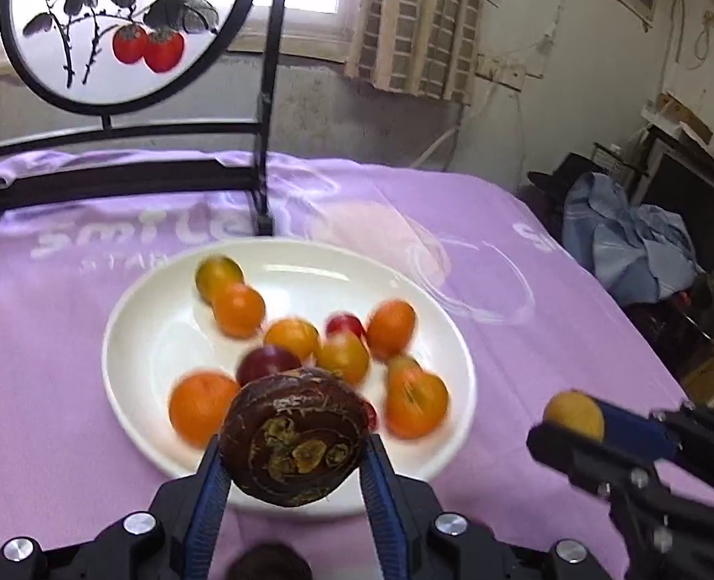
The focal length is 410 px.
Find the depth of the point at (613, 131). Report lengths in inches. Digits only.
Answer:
50.4
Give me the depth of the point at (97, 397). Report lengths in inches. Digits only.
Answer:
8.9
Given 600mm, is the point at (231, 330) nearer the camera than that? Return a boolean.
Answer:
True
